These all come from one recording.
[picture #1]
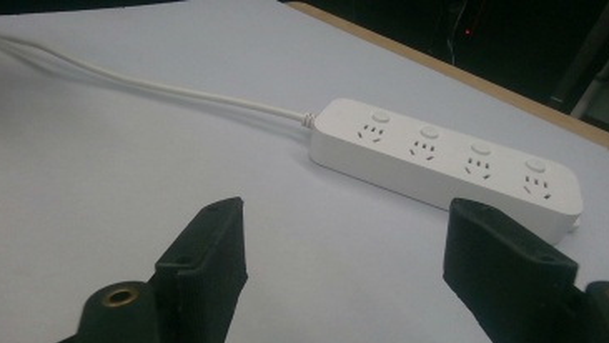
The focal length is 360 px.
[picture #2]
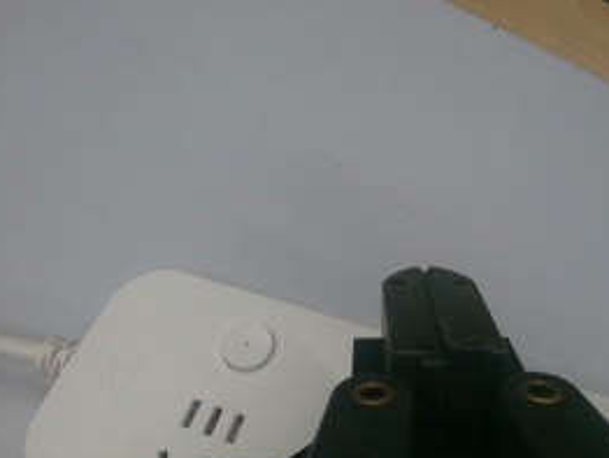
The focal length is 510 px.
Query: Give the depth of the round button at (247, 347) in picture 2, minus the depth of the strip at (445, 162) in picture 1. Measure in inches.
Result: -4.7
